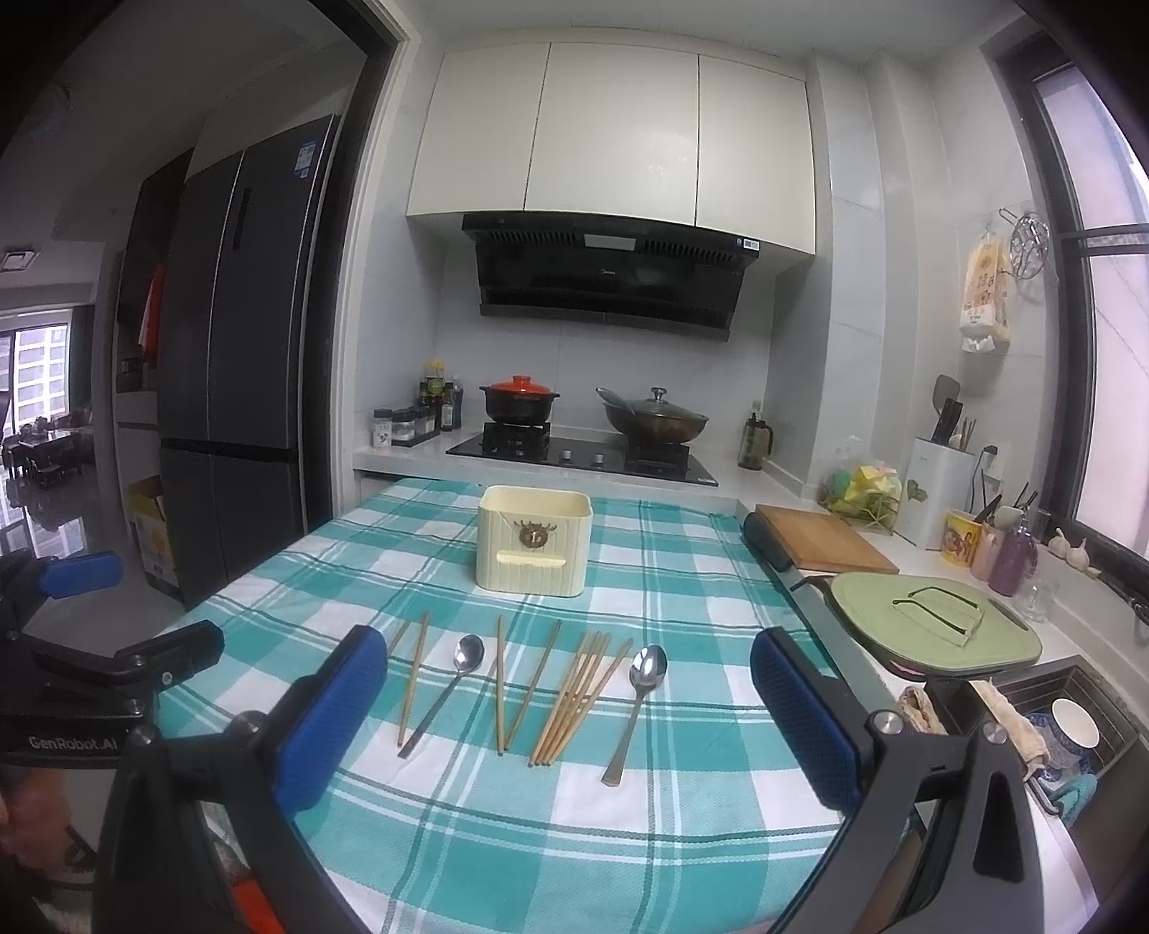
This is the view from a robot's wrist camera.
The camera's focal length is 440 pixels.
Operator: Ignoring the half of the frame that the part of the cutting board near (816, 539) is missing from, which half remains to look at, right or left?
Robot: right
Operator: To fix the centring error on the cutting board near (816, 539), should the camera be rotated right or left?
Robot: right
